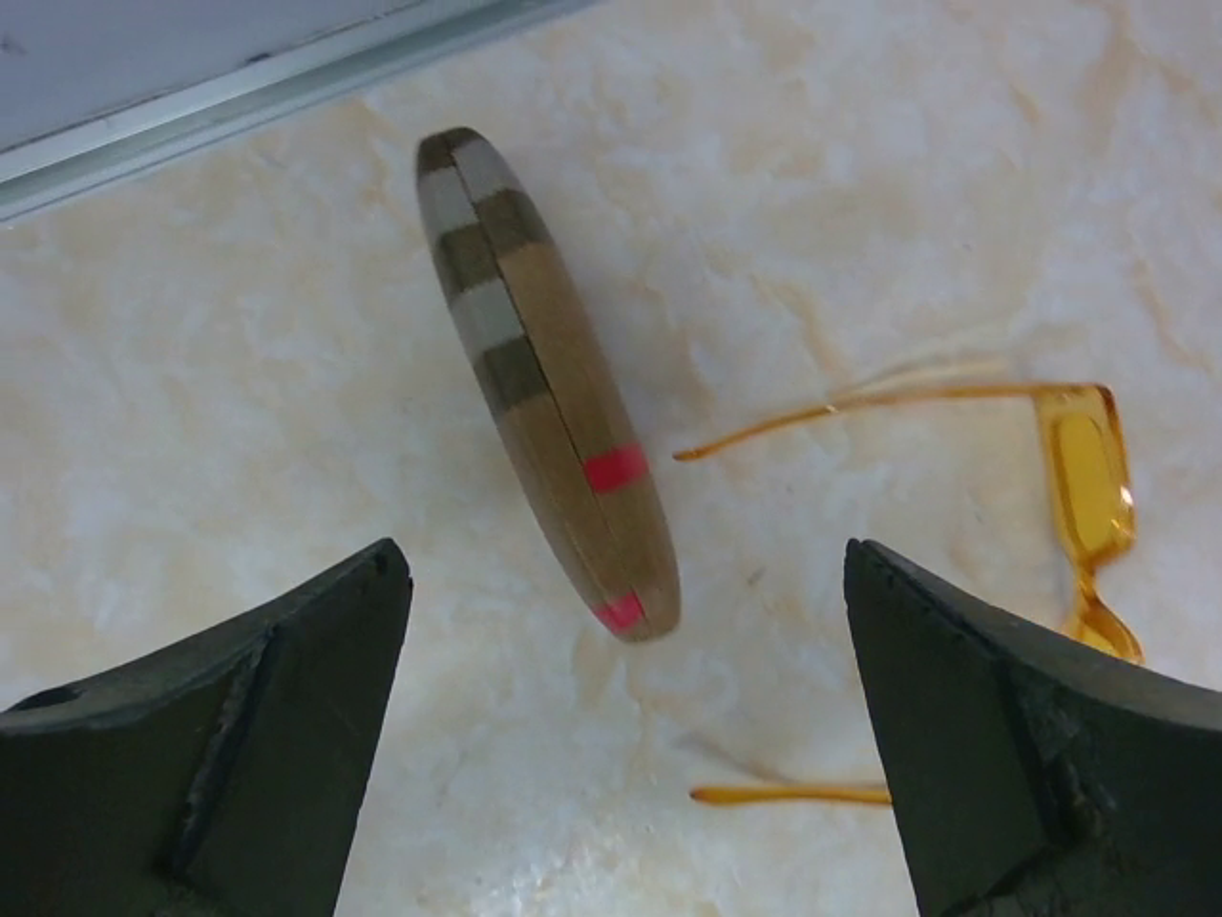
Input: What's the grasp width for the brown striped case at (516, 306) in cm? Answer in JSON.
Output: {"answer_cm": 3.3}
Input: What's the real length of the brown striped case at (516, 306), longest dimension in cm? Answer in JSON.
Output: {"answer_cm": 15.1}
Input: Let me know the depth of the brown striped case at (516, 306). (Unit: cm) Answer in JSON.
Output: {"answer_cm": 19.4}
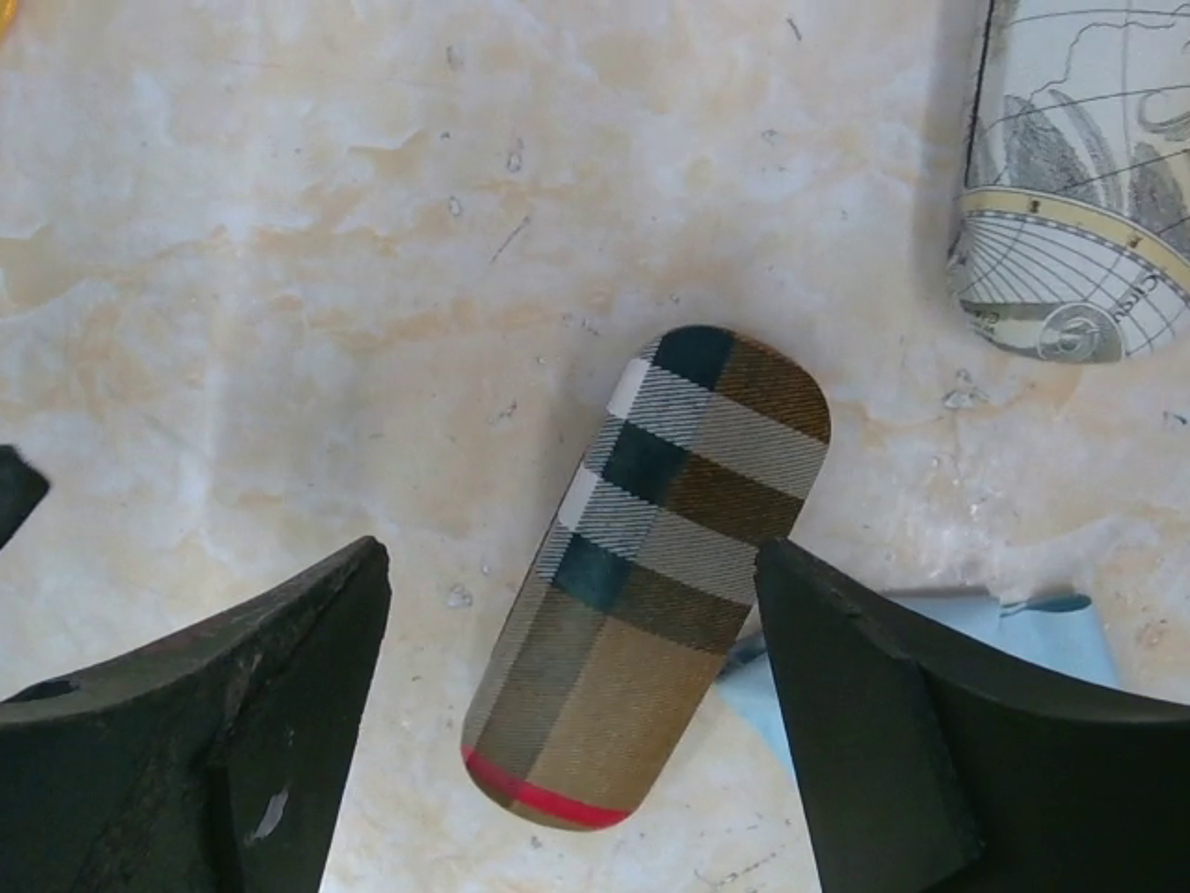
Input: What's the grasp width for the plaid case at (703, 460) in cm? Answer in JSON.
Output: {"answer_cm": 5.8}
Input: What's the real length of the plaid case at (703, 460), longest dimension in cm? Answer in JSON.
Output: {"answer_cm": 14.8}
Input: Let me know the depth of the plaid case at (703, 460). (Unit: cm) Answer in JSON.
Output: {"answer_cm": 18.9}
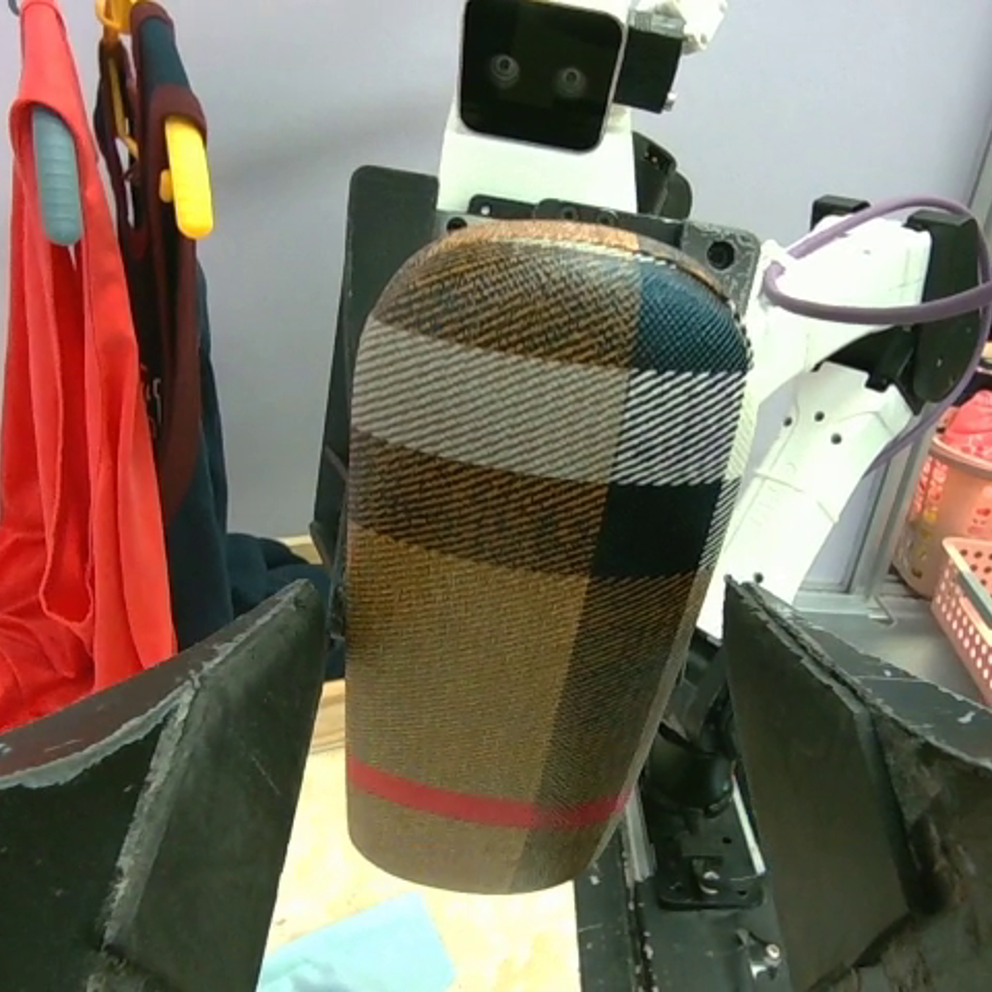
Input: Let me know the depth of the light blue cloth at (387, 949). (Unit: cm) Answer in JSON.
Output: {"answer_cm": 46.8}
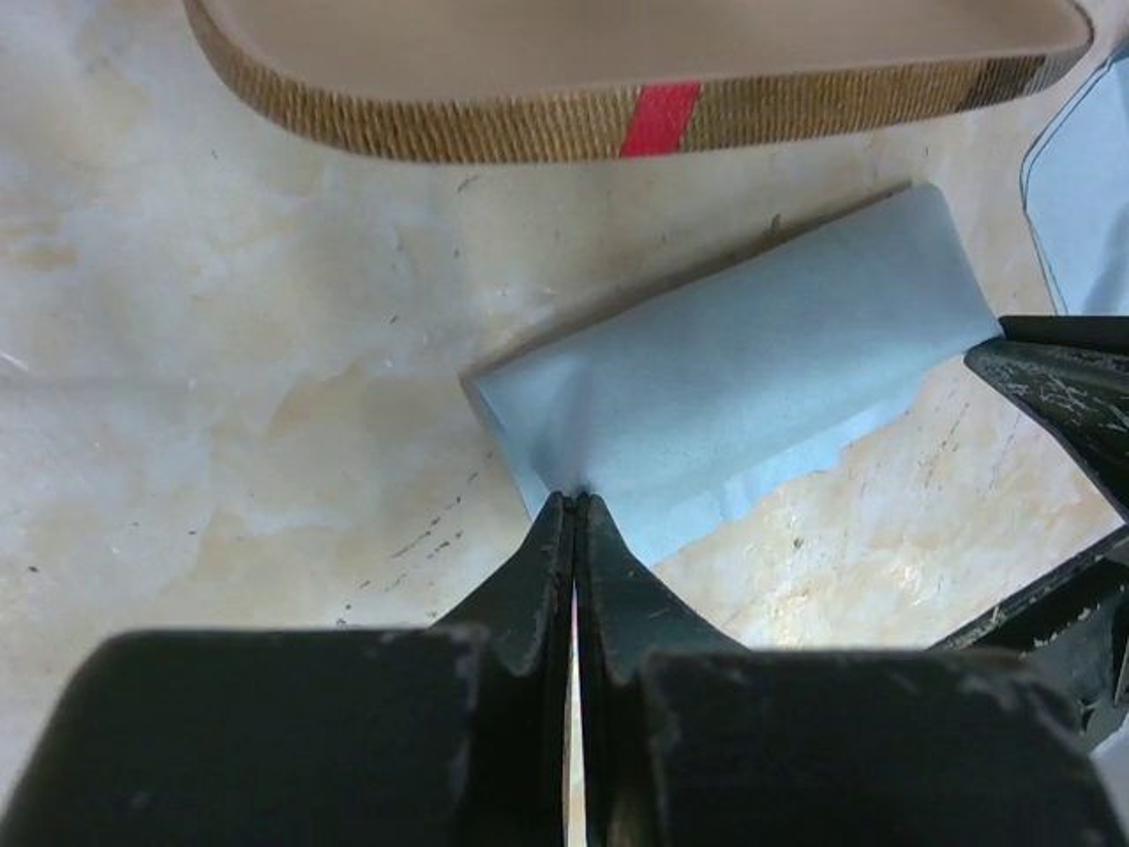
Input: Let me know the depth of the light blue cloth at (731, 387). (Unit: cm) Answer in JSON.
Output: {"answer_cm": 15.4}
